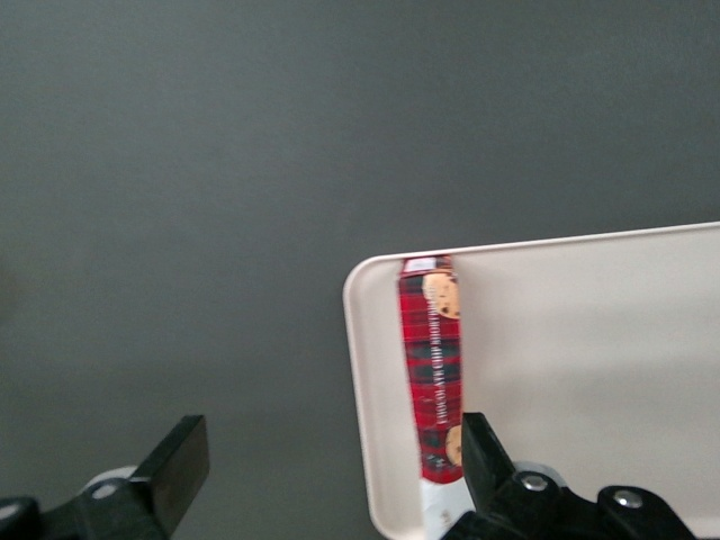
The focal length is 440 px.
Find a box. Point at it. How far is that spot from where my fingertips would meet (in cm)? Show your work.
Where the fingertips would meet: at (330, 415), depth ≈ 16.3 cm
Box: at (433, 360), depth ≈ 25.8 cm
Ahead = object depth - fingertip depth = 25.8 - 16.3 = 9.5 cm
Right of the fingertips ≈ 5.4 cm
Down from the fingertips ≈ -0.2 cm
Distance = √(ahead² + right² + down²) = √(9.5² + 5.4² + (-0.2)²) = 10.9 cm
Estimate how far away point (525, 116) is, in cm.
32.8
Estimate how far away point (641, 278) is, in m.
0.34
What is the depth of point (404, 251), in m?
0.35
